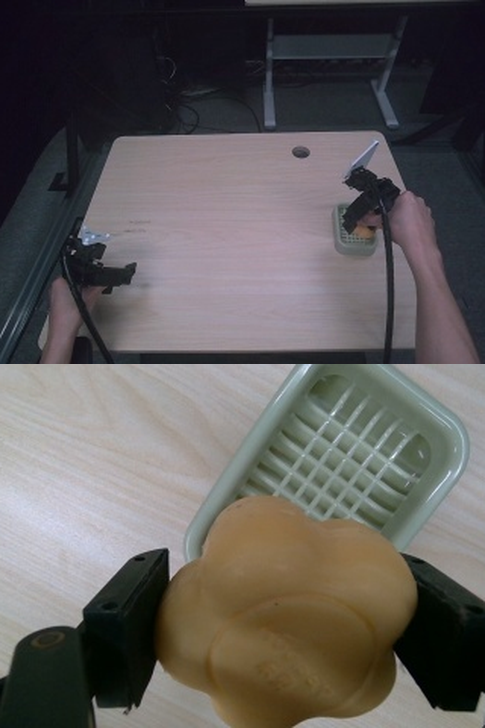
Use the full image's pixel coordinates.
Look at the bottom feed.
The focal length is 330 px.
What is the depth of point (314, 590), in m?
0.07
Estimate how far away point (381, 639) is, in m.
0.07
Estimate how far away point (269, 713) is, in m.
0.07
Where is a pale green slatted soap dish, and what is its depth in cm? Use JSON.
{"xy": [441, 428], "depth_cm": 13.6}
